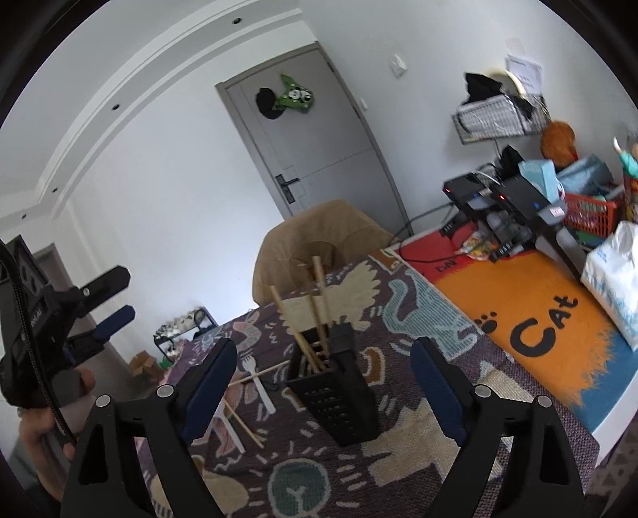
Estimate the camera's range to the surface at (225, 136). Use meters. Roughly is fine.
Somewhere near 1.49 meters.
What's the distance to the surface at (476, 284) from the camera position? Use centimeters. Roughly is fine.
Approximately 35 centimeters.
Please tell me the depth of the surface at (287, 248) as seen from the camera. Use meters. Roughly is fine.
The surface at (287, 248) sits about 0.88 meters away.
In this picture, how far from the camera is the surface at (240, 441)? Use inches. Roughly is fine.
Looks like 11 inches.
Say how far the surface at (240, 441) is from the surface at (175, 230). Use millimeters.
Roughly 1871 millimeters.
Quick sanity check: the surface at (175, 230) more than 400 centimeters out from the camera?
No.
